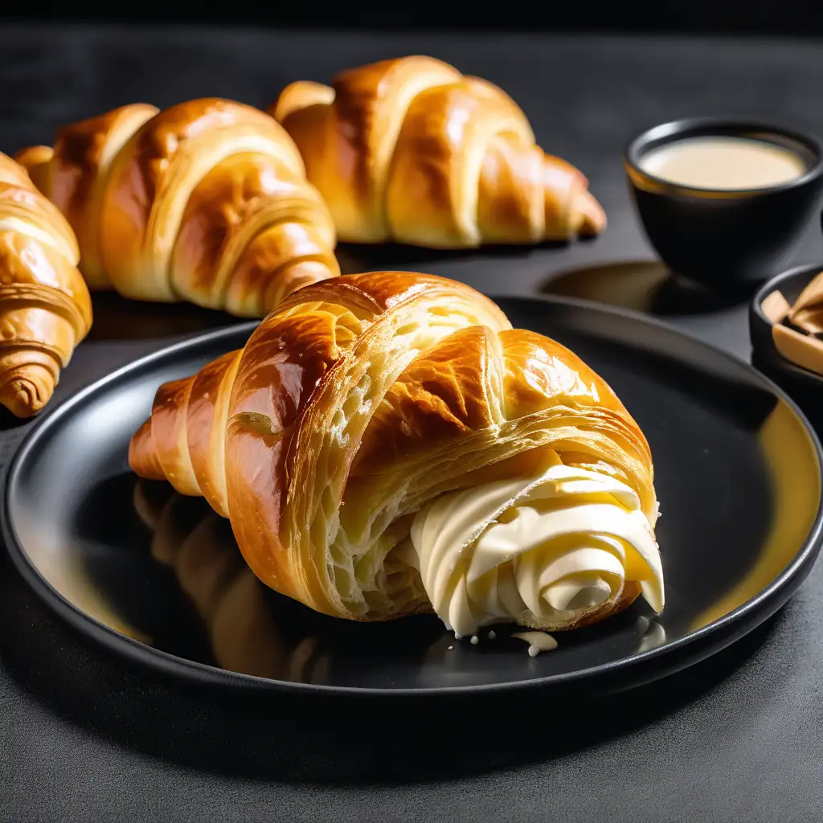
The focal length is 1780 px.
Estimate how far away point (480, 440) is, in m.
0.468
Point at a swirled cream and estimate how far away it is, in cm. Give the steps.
Position in the image: (534, 549)
Edge pixels: (418, 561), (653, 534)
Span in the image = √((653 − 418)² + (561 − 534)²) = 237 px
Real span ≈ 6.2 cm
Distance from the camera = focal length × real span ÷ span in the image = 1780 × 6.2 ÷ 237 = 46.6 cm
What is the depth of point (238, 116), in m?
0.662
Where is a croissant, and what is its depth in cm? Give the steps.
Position in the image: (417, 460)
Edge pixels: (158, 391), (652, 526)
Span in the image = √((652 − 158)² + (526 − 391)²) = 512 px
Real span ≈ 13.6 cm
Distance from the camera = focal length × real span ÷ span in the image = 1780 × 13.6 ÷ 512 = 47.3 cm
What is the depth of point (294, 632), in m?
0.477
